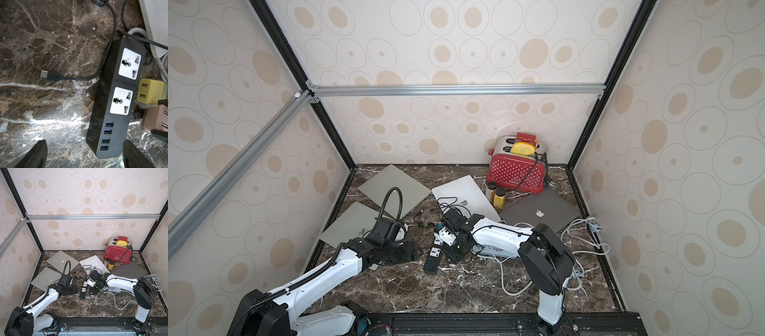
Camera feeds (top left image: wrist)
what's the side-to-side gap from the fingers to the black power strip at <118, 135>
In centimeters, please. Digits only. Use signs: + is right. 4.9
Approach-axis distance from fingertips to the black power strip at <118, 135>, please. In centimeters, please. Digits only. 4.3
